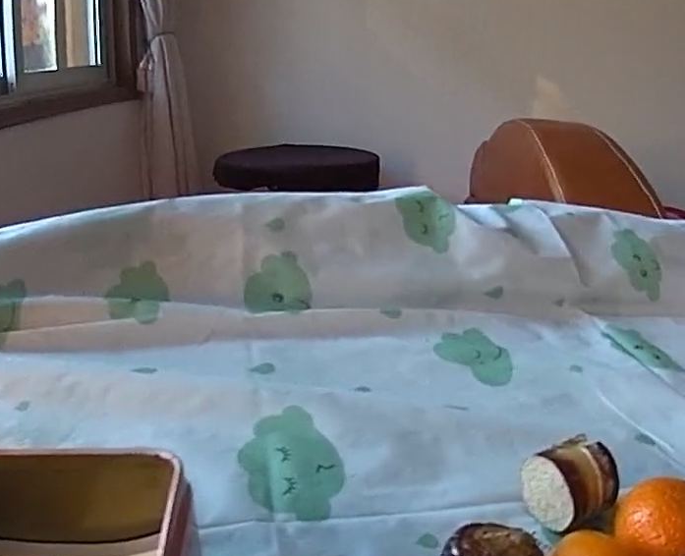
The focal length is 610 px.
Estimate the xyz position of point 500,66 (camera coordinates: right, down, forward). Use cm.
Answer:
(63.6, -91.0, 233.7)

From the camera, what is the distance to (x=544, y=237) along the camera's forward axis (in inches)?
17.54

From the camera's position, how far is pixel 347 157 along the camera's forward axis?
7.083ft

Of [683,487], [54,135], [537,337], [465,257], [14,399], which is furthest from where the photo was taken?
[54,135]

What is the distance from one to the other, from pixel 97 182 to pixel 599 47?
6.594 feet

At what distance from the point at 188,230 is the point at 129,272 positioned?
0.164ft

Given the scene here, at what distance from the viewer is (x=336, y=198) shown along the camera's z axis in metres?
0.443

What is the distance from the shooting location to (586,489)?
7.77 inches

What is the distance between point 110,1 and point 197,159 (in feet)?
2.480

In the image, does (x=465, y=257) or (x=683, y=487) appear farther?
(x=465, y=257)

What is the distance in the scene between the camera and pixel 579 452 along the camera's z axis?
20.8 cm

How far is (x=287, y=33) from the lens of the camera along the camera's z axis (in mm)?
2388

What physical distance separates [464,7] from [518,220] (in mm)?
2149

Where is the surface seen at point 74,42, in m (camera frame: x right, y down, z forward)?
(-0.931, -0.924, 1.936)

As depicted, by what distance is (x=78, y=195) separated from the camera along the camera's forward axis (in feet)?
6.152

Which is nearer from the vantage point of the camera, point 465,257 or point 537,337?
point 537,337

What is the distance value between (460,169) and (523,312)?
2.181m

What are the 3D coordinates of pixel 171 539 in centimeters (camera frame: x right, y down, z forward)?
(-4.5, 6.6, 14.0)

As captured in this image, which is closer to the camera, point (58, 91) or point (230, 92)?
point (58, 91)

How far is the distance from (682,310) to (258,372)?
1.135ft

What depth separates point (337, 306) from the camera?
0.395 meters

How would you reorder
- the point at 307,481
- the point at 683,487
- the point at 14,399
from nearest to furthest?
1. the point at 683,487
2. the point at 307,481
3. the point at 14,399

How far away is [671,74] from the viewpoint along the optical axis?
2.217 meters
